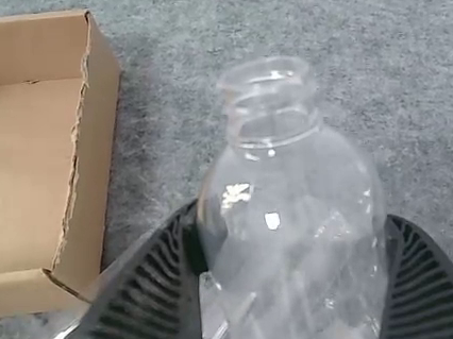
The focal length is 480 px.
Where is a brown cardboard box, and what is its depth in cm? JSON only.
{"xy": [40, 73], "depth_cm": 30.8}
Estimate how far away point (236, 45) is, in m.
0.32
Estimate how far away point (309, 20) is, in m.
0.33
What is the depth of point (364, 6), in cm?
33.2
